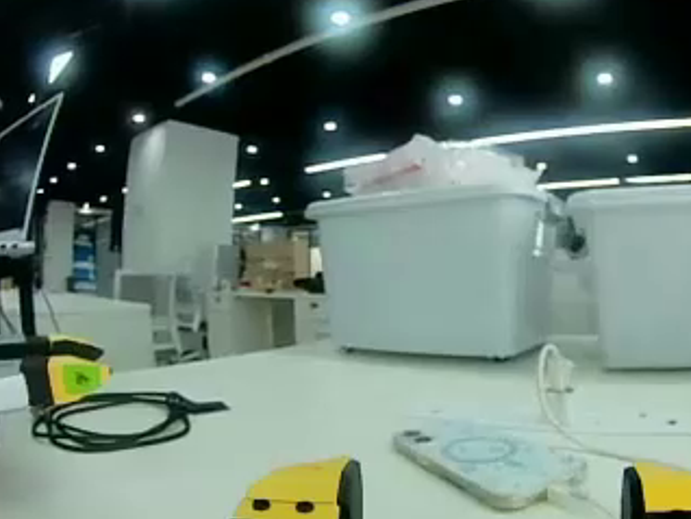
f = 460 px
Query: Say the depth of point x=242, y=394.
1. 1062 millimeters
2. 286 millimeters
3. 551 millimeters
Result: 3.
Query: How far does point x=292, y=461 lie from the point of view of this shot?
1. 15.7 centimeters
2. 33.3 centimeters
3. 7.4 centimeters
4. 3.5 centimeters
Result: 2.
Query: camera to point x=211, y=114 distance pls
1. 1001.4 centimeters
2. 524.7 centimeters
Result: 2.
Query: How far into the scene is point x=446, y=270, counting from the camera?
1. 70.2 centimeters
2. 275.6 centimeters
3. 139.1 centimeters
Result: 1.
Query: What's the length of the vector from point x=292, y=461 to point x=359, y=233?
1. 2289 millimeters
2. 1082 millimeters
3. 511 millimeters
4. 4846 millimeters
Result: 3.
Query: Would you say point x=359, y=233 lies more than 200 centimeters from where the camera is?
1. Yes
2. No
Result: 2.
